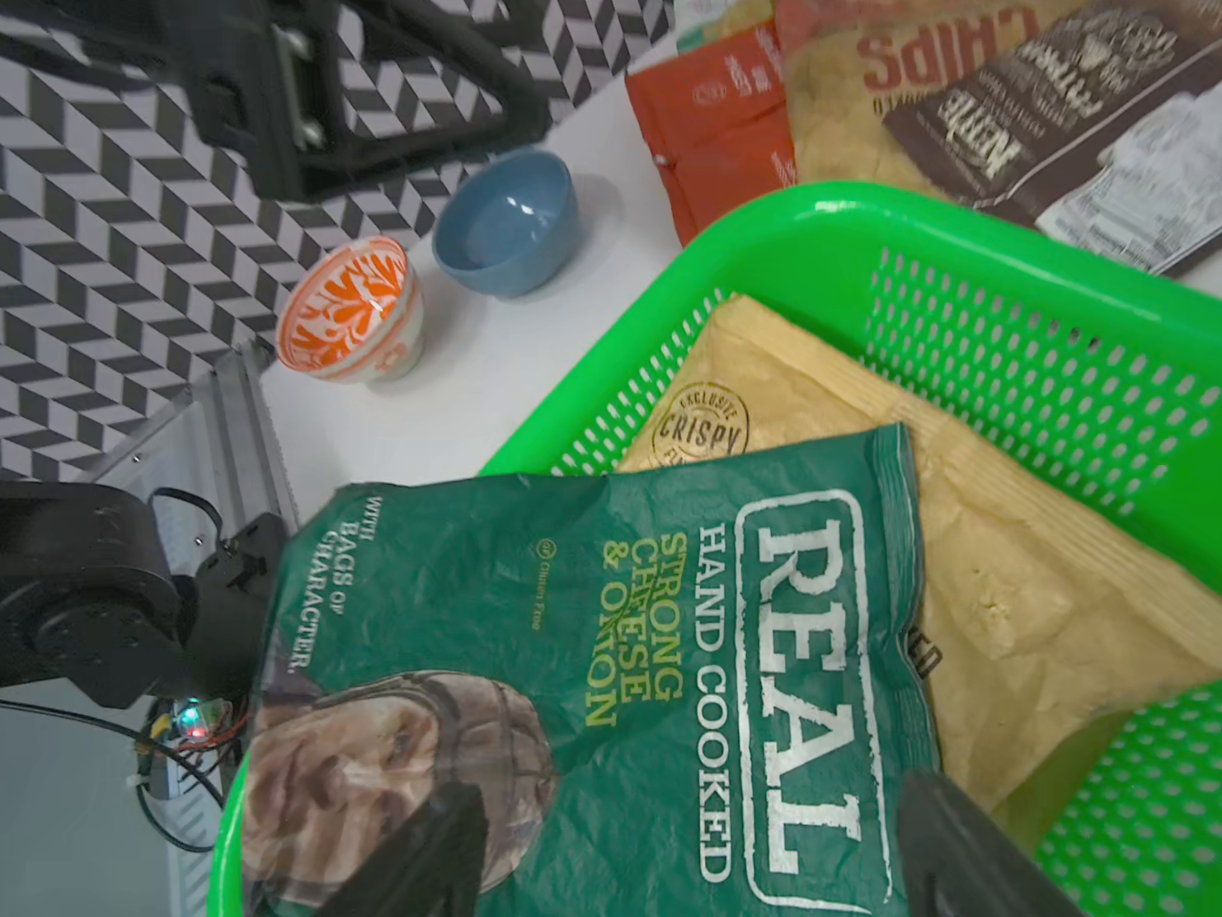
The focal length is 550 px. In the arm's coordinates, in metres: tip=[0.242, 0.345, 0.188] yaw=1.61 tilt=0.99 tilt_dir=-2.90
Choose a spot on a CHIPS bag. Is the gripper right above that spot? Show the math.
CHIPS bag: at (622, 649)
Spot straight below the gripper: (761, 801)
Gap right in the image: about -0.048 m
Gap up in the image: about 0.047 m
Image right, in the arm's axes = (cos(yaw), sin(yaw)) = (cos(1.61), sin(1.61)) = (-0.039, 0.999)
Image up, in the arm's axes = (-sin(yaw), cos(yaw)) = (-0.999, -0.039)
Move = gap right * image right + gap up * image up = -0.048 * (-0.039, 0.999) + 0.047 * (-0.999, -0.039) = (-0.045, -0.050) m
Target = tip + move = (0.242, 0.345) + (-0.045, -0.050) = (0.197, 0.295) m
Distance to move = sqrt((-0.045)^2 + (-0.050)^2) = 0.067 m
Lined up (within 0.02 m)? 0.067 >= 0.02, so no
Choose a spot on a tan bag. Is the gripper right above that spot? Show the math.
Tan bag: at (1073, 628)
Spot straight below the gripper: (761, 801)
Gap right in the image: about 0.098 m
Gap up in the image: about 0.043 m
Image right, in the arm's axes = (cos(yaw), sin(yaw)) = (cos(1.61), sin(1.61)) = (-0.039, 0.999)
Image up, in the arm's axes = (-sin(yaw), cos(yaw)) = (-0.999, -0.039)
Move = gap right * image right + gap up * image up = 0.098 * (-0.039, 0.999) + 0.043 * (-0.999, -0.039) = (-0.047, 0.096) m
Target = tip + move = (0.242, 0.345) + (-0.047, 0.096) = (0.195, 0.441) m
Distance to move = sqrt((-0.047)^2 + 0.096^2) = 0.107 m
Lined up (within 0.02 m)? 0.107 >= 0.02, so no
